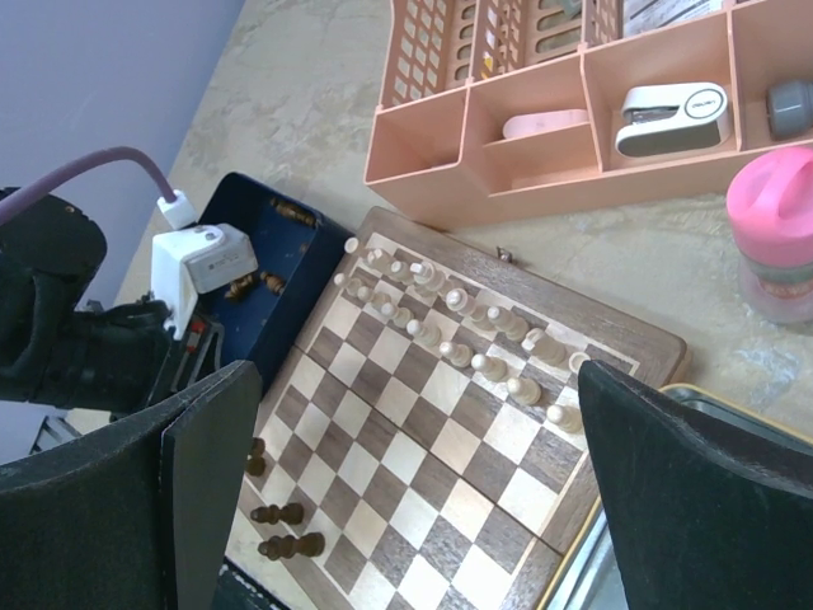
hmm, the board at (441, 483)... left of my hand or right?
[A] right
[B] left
[A]

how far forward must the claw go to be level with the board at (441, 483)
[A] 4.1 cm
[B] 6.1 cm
[B]

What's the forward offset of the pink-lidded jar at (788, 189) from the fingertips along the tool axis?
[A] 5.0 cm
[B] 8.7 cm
[B]

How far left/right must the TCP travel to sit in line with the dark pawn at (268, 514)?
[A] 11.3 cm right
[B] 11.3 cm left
[B]

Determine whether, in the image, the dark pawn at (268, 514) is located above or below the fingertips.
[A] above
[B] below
[B]

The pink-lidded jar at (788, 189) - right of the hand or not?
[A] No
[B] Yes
[B]

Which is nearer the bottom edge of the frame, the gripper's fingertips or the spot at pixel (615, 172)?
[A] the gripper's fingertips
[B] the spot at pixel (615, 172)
[A]

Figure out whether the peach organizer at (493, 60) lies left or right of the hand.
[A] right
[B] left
[A]

